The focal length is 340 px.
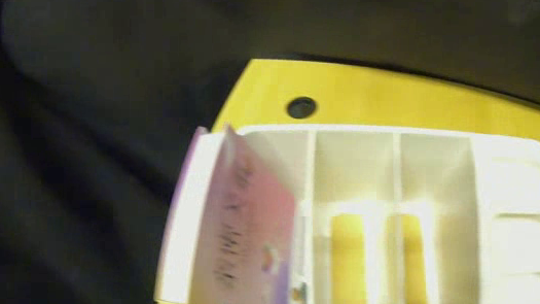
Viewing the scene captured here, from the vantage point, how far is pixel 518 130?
0.502 metres

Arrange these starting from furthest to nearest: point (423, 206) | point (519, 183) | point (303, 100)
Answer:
point (303, 100) → point (423, 206) → point (519, 183)

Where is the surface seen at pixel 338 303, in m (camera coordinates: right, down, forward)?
(0.086, 0.235, 0.402)

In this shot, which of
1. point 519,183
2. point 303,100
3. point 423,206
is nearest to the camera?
point 519,183

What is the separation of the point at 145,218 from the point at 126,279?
182mm

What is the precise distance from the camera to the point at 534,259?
24.1 cm

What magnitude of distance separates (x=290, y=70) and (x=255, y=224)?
1.417 feet

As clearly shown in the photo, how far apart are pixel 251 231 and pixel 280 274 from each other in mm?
75

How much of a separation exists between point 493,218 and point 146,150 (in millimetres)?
644

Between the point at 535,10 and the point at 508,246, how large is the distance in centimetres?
34.8

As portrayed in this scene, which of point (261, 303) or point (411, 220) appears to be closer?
point (261, 303)

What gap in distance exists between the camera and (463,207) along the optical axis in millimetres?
311

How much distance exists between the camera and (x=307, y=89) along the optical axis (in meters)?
0.623

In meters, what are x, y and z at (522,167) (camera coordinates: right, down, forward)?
(0.267, 0.005, 0.281)

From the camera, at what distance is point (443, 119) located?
543mm

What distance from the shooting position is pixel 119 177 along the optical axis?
27.05 inches

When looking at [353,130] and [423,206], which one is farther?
[423,206]

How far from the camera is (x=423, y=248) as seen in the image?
1.361 ft

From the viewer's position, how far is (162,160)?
28.25 inches

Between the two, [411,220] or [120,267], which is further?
[120,267]

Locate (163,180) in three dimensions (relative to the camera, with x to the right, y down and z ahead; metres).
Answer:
(-0.259, 0.061, 0.763)

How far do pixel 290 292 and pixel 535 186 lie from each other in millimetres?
313

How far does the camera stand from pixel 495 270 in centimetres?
24.1
